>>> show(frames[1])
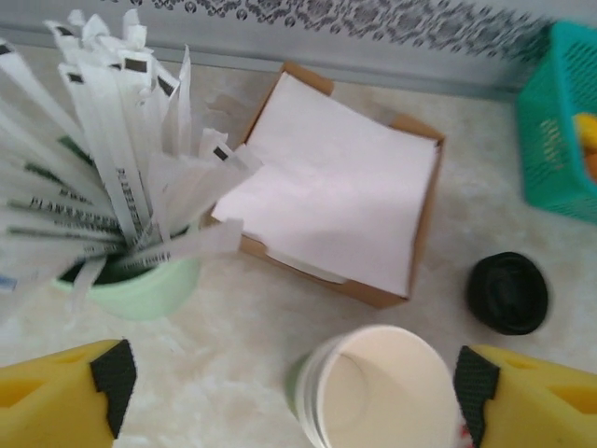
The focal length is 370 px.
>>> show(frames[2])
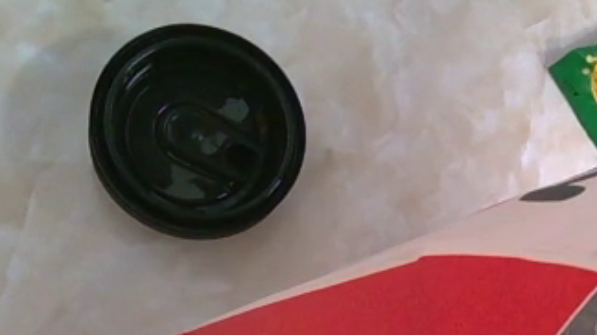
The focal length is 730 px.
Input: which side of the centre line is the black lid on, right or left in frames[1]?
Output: right
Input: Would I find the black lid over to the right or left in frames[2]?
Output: left
